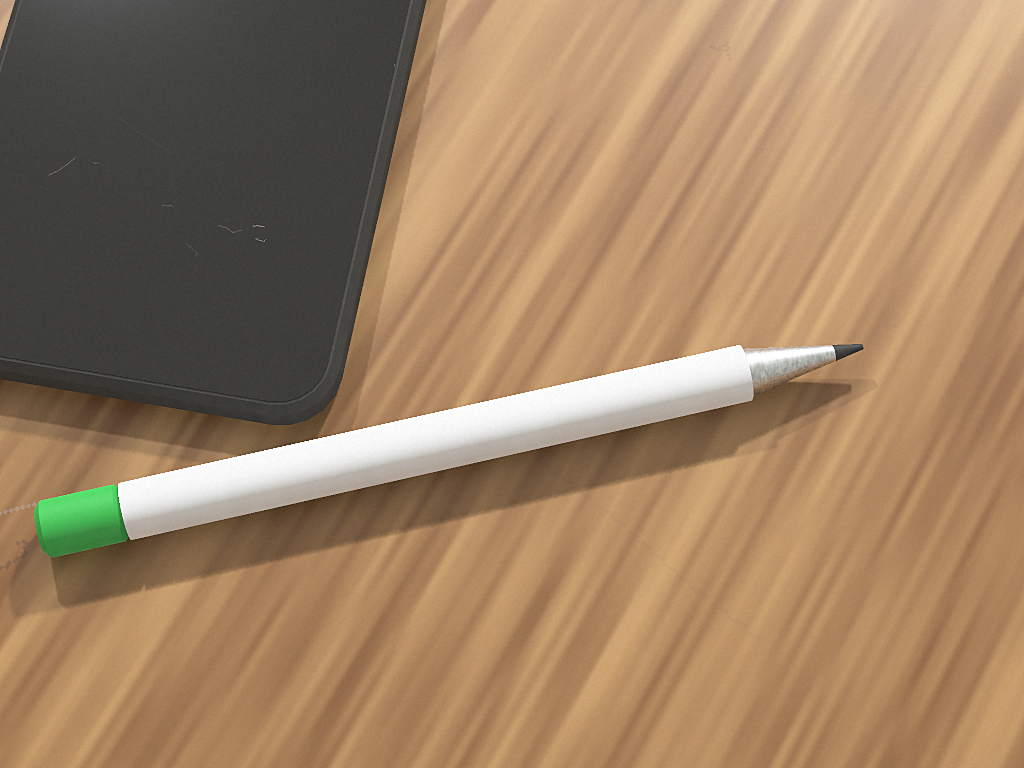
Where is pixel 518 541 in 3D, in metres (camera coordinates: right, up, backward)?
(0.001, -0.027, -0.345)

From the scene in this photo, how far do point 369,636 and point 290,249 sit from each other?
0.071 meters

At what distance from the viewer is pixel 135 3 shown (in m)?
0.374

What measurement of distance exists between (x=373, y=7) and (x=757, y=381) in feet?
0.335

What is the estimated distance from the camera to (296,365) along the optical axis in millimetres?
348

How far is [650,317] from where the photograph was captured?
36.0cm

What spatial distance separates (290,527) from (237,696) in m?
0.031

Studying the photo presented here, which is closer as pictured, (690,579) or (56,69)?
(690,579)

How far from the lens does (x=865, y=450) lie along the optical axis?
1.150 feet

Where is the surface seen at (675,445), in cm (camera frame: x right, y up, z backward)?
(2.9, -1.1, -35.1)

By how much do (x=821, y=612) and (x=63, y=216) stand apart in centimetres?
15.2

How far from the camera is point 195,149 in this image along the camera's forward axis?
363 millimetres

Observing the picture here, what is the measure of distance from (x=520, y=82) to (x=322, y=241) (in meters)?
0.052

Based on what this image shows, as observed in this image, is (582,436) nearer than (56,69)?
Yes

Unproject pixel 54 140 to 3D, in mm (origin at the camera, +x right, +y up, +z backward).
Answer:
(-84, 45, -364)

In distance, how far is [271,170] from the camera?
0.361 m

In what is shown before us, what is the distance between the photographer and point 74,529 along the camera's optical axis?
0.336m

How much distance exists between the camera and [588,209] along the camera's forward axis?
0.367 meters

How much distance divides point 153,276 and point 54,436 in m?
0.033

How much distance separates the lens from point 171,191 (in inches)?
14.17
